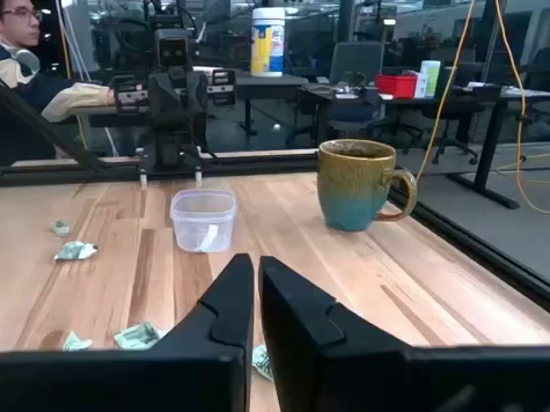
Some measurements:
1. can u tell if the mug is left or right of gripper
Confirmed: right.
2. How much farther forward along the tool axis is the mug than the fingertips? Measure in cm. Round it.
Around 36 centimetres forward.
